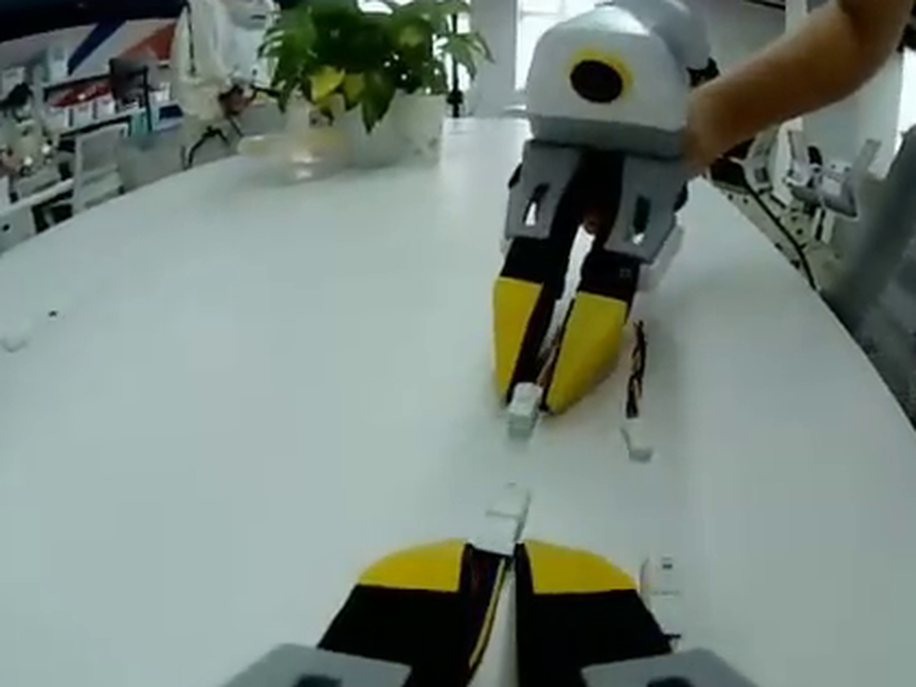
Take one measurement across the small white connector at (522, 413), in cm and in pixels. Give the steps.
Actual size ≈ 2.2 cm
Edge pixels: (517, 438), (529, 383)
Size in pixels = sqrt((529 - 517)^2 + (438 - 383)^2) = 56 px
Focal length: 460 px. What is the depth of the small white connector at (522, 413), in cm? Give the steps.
Depth = focal length * actual size / size in pixels = 460 * 2.2 / 56 = 18.1 cm
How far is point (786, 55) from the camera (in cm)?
25.1
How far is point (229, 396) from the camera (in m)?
0.186
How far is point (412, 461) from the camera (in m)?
0.160
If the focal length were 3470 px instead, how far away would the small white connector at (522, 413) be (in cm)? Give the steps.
Depth = focal length * actual size / size in pixels = 3470 * 2.2 / 56 = 136.3 cm
